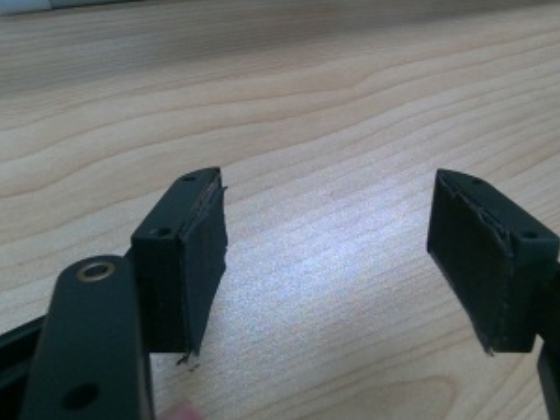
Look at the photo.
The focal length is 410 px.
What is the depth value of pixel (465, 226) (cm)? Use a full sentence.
From where the picture was taken, pixel (465, 226) is about 8.8 centimetres away.

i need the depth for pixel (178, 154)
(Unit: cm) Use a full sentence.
Seen from the camera, pixel (178, 154) lies at a depth of 15.0 centimetres.

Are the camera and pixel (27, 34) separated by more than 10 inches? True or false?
false

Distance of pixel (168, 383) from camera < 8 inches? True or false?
true

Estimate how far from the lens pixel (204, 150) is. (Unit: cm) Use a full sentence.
Pixel (204, 150) sits 15.3 centimetres from the camera.

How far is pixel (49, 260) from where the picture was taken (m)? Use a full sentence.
The depth of pixel (49, 260) is 0.123 metres.

